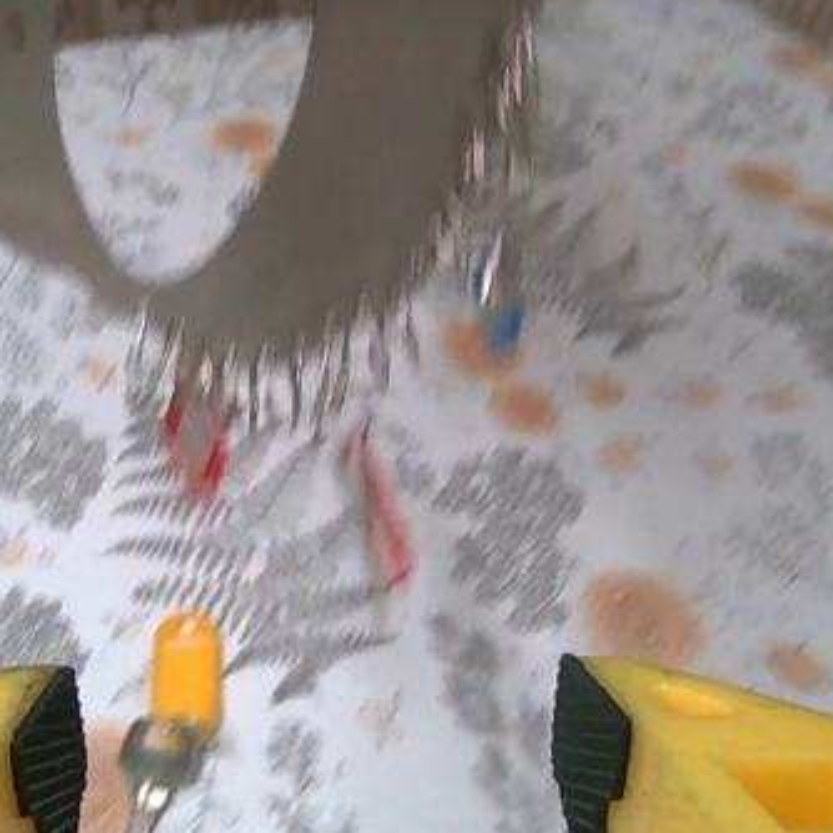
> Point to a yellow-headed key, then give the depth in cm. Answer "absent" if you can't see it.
178,677, 32 cm
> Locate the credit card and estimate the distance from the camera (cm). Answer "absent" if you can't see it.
absent
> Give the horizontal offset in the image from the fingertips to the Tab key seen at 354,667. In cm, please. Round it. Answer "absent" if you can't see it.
absent
